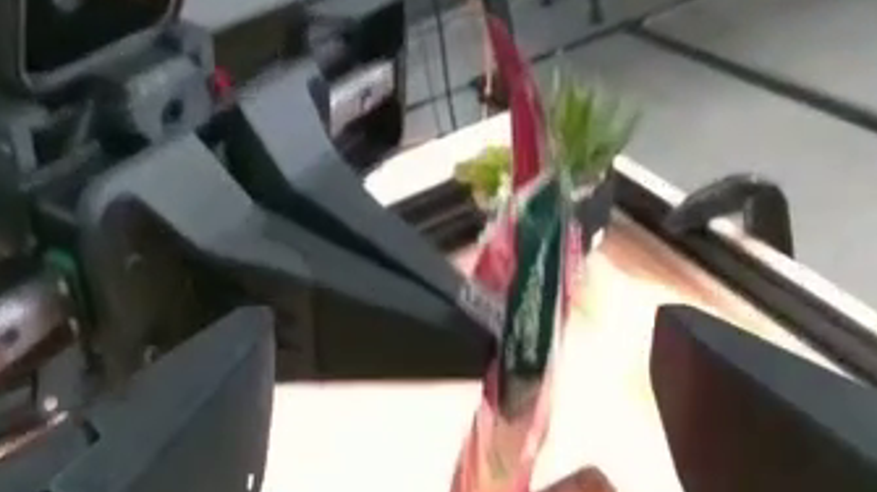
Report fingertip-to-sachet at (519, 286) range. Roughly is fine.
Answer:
1 centimeter
